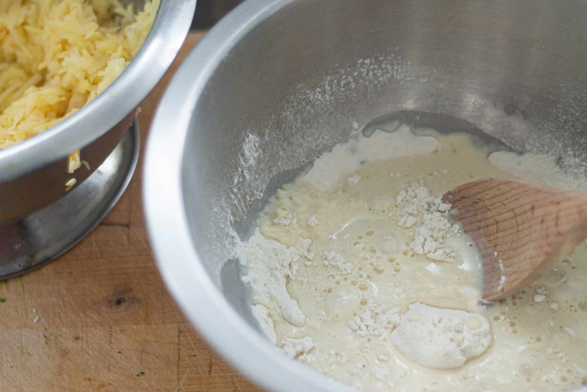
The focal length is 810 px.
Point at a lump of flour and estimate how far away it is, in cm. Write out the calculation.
Position in the image: (441, 335)
Opposite edges: (391, 334), (491, 338)
Apparent size = √((491 - 391)² + (338 - 334)²) = 100 px
Actual size ≈ 5.0 cm
Depth = focal length · actual size / apparent size = 810 · 5.0 / 100 = 40.5 cm
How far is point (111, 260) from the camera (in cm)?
45.2
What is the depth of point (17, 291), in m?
0.442
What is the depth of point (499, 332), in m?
0.412
